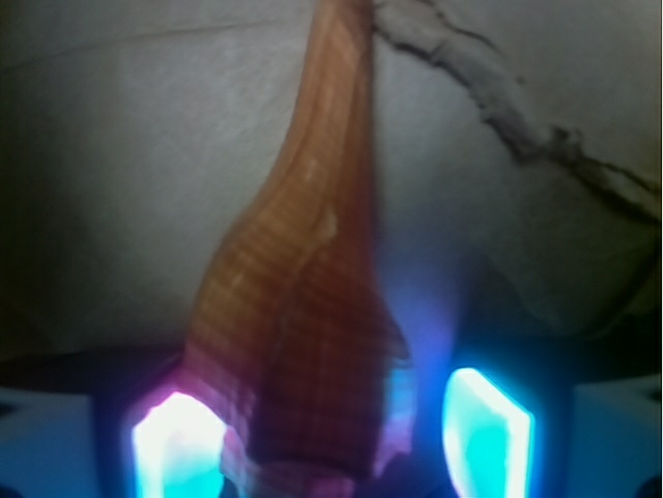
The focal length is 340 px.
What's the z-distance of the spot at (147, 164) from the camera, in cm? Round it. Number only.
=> 8
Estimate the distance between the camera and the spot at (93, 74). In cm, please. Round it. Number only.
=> 7
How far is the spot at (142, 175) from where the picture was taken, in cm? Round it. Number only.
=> 8
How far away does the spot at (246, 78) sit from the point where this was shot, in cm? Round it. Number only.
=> 7
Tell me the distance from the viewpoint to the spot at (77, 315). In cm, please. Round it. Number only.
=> 9
